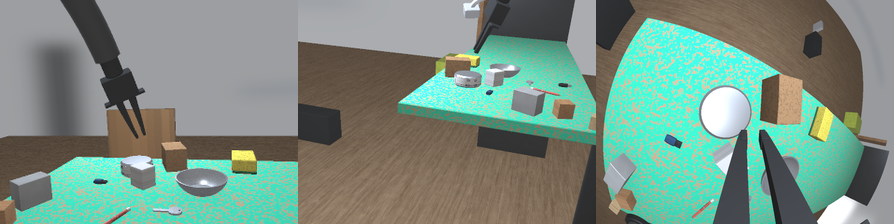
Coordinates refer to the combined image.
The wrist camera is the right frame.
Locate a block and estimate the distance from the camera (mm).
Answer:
(724,157), 171 mm

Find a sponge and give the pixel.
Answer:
(821, 124)

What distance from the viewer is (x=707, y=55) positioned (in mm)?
192

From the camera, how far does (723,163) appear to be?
0.549ft

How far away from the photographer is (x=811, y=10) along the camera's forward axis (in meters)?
1.552

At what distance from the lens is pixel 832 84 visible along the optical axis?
175.4 centimetres

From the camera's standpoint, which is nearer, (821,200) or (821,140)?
(821,140)

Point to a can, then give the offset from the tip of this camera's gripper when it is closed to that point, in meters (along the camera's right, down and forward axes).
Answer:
(725, 112), offset (-0.038, -0.023, 0.056)

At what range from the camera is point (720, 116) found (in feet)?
0.572

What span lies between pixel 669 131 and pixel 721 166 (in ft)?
0.359

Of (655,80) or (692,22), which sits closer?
(655,80)

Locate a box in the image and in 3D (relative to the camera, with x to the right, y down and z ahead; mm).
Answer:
(781, 99), at (58, -19, 182)

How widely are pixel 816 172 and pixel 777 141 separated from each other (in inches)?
9.98

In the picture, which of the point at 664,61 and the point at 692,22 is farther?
the point at 692,22

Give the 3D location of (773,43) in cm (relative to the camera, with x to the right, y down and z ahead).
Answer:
(34.0, -82.2, 123.6)

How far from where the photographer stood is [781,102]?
0.182 m

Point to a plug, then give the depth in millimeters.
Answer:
[673, 141], 171 millimeters

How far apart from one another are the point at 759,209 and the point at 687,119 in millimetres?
314

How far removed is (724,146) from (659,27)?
0.902 feet

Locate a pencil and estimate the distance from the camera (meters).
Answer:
(703, 208), 0.196 meters

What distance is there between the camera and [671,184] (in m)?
0.178

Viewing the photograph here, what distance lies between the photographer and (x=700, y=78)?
0.629ft

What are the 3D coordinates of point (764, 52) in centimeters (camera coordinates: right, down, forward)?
(21.7, -67.1, 119.9)
